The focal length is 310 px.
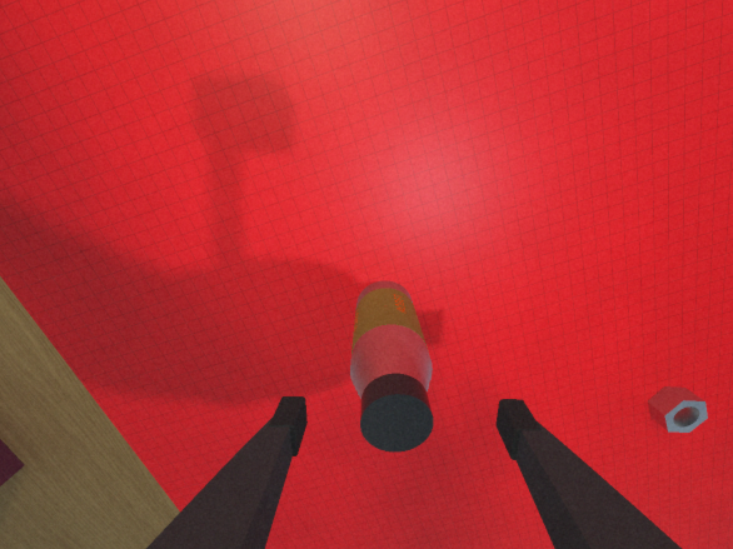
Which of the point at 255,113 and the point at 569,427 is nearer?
the point at 255,113

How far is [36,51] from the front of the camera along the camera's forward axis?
0.18 metres

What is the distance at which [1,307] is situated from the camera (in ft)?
3.76

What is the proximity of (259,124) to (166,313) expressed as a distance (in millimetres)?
152

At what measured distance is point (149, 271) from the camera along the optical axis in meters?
0.23

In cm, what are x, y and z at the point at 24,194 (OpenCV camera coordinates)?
(-22.1, -5.2, 20.9)

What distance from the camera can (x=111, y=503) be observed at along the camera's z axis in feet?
4.82

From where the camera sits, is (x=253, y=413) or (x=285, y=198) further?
(x=253, y=413)

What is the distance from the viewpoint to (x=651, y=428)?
26.9cm

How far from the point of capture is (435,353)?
0.24 metres

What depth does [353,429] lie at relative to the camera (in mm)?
271

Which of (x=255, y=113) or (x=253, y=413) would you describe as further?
(x=253, y=413)

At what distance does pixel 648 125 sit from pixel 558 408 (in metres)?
0.22

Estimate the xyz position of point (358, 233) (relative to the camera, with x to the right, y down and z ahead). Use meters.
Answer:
(-0.005, -0.029, 0.214)

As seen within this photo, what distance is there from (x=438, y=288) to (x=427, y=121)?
0.367 ft

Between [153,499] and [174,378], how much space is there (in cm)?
173.6

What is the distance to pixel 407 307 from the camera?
0.19 meters
